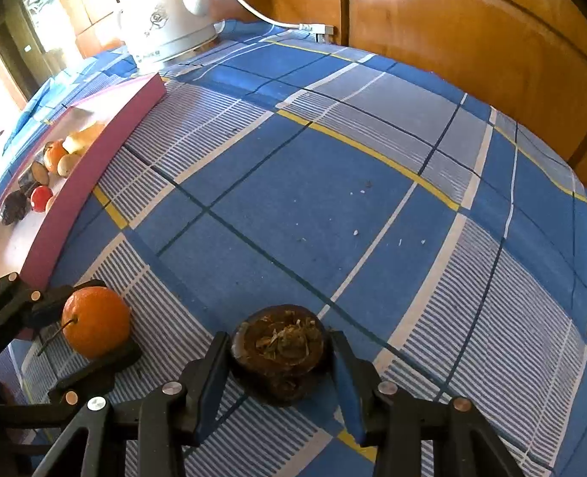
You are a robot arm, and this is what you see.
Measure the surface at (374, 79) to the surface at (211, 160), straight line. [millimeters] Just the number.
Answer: 203
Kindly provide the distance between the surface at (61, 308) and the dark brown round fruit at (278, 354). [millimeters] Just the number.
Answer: 129
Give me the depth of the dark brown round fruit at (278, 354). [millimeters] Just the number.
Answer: 96
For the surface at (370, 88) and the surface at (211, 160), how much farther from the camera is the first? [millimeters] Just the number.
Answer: 50
